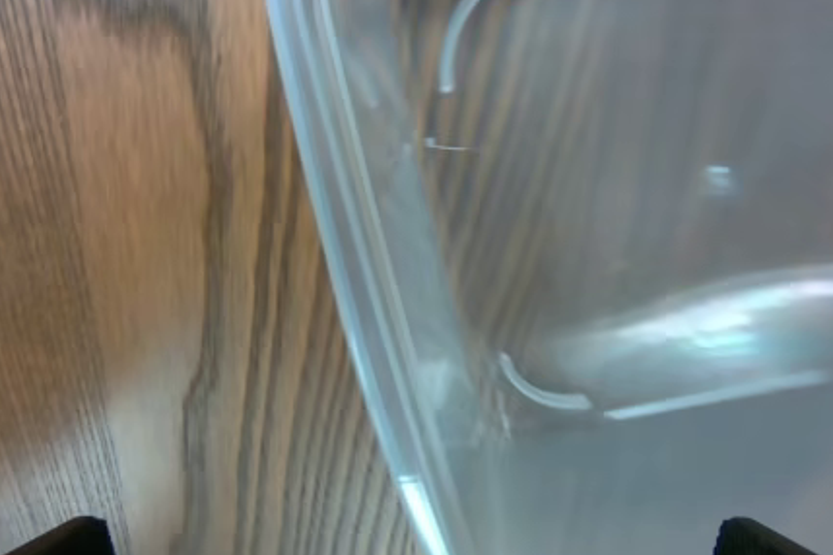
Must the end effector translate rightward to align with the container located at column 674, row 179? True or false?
True.

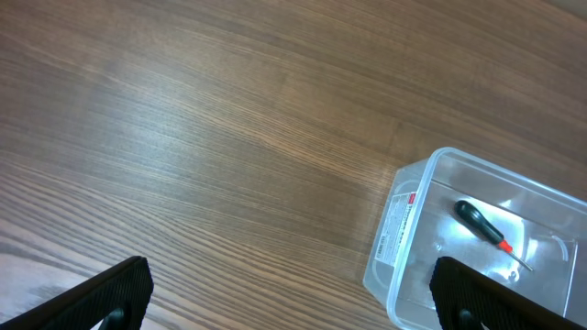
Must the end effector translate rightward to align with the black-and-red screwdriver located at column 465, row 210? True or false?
True.

